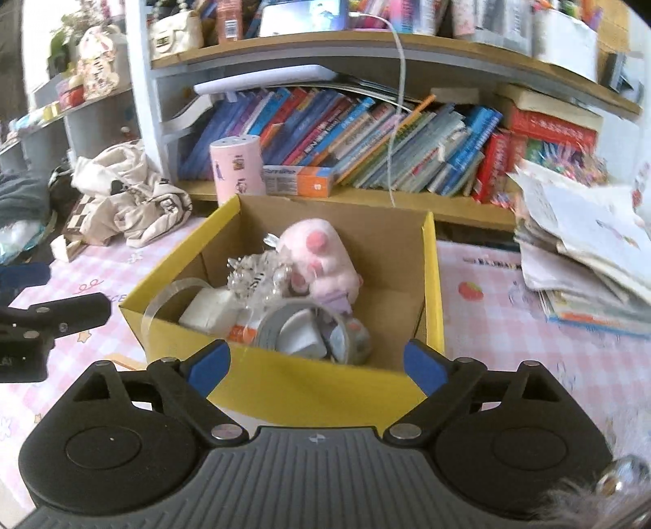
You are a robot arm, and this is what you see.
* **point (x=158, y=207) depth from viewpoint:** 21.4 inches.
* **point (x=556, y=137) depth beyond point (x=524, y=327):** 2.8 inches.
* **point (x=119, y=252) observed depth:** 19.5 inches.
